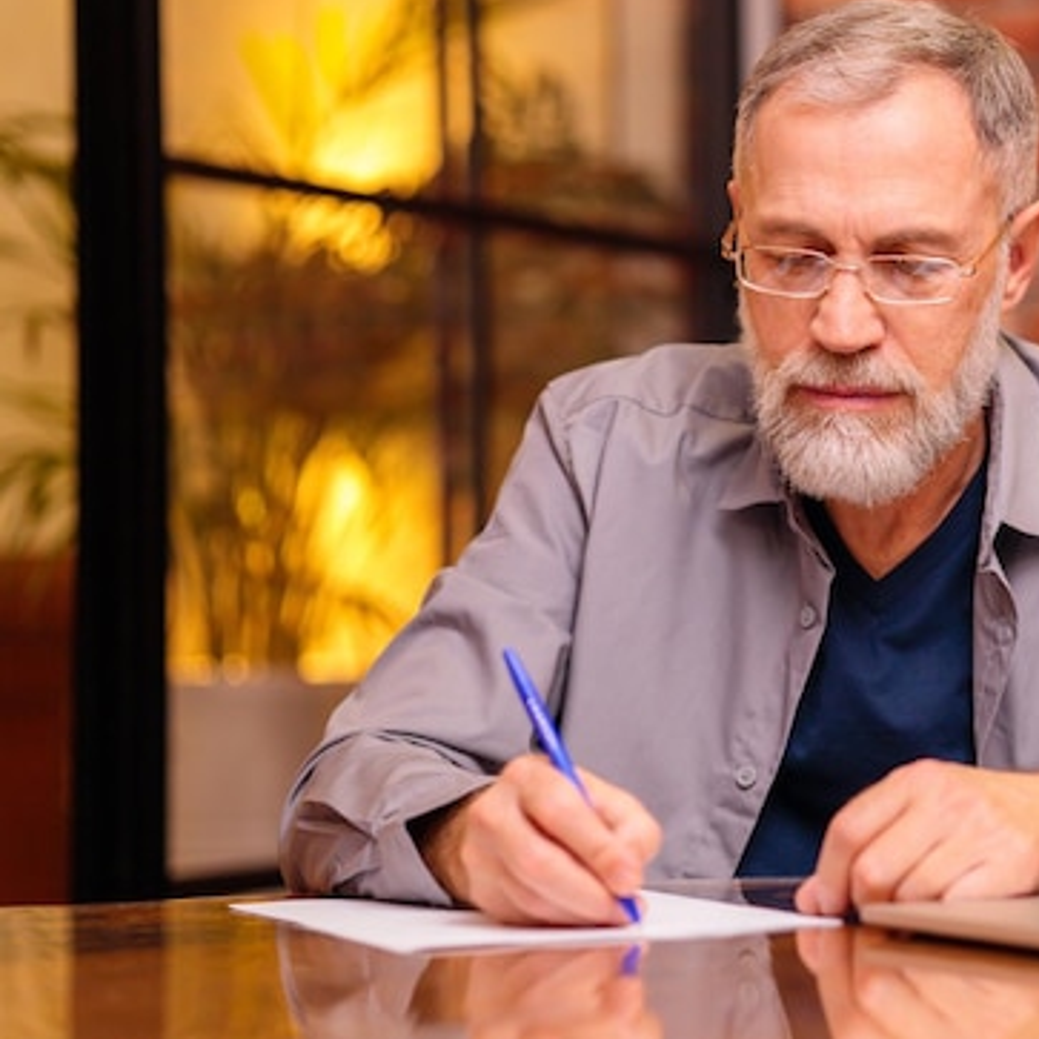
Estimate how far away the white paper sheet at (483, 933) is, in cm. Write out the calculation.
Endpoints: (291, 925), (818, 917)
Physical size ≈ 30.2 cm
Size in pixels = √((818 - 291)² + (925 - 917)²) = 527 px
Focal length ≈ 2660 px
Depth = focal length · physical size / size in pixels = 2660 · 30.2 / 527 = 152.4 cm
